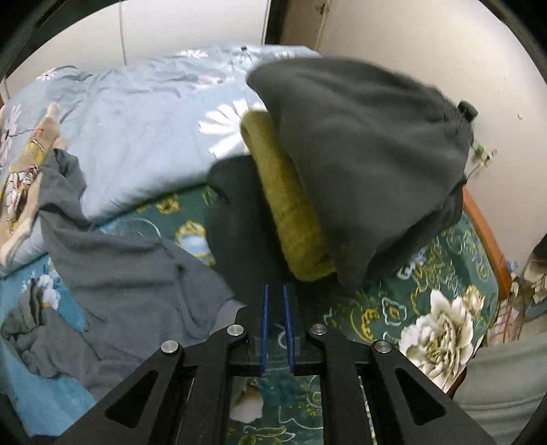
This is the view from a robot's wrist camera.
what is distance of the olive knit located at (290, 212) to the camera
154 mm
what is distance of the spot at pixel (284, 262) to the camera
208 mm
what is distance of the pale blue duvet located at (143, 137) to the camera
370 mm
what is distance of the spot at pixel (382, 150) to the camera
110 mm
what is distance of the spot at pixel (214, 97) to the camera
440 mm
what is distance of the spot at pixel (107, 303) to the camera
247 mm
